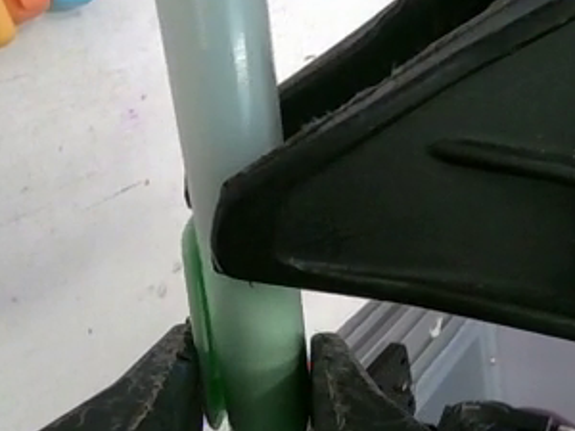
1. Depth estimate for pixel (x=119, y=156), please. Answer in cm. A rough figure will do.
The camera is 36 centimetres from pixel (x=119, y=156).
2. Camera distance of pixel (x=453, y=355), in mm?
The camera is 682 millimetres from pixel (x=453, y=355).
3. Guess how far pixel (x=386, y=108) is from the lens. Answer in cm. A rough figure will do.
It's about 10 centimetres away.
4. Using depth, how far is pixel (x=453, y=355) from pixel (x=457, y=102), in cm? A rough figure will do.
Roughly 61 centimetres in a straight line.
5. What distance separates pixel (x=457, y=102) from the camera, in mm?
Depth: 105 millimetres.
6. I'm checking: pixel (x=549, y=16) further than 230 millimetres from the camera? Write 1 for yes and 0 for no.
0
